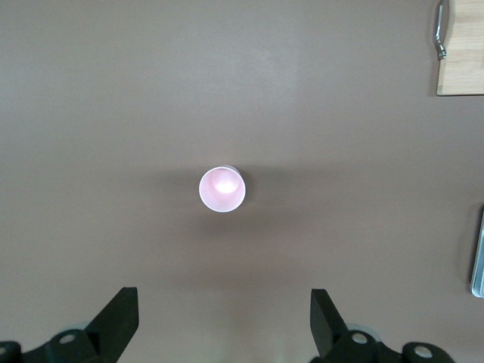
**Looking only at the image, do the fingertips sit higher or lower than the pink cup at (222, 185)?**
Lower.

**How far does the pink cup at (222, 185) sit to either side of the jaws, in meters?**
0.032 meters to the left.

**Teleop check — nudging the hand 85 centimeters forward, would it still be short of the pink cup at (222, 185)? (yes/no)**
No.

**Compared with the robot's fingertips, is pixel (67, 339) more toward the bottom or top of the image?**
Bottom.

